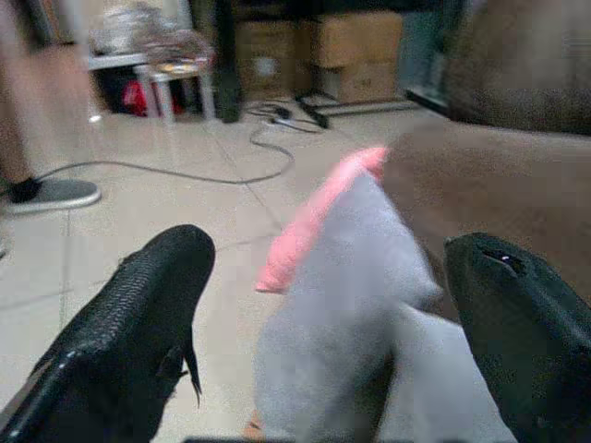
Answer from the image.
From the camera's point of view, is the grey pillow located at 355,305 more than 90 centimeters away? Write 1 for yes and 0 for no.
0

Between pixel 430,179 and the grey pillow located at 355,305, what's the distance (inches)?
8.6

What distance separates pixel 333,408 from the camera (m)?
0.477

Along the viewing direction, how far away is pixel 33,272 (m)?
0.951

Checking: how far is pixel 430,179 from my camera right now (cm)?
52.5

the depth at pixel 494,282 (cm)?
7.7

